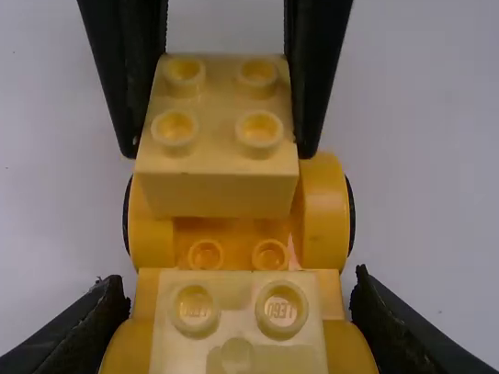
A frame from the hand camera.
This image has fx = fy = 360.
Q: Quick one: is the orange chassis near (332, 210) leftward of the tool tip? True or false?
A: False.
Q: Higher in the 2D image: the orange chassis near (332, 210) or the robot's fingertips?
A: The orange chassis near (332, 210).
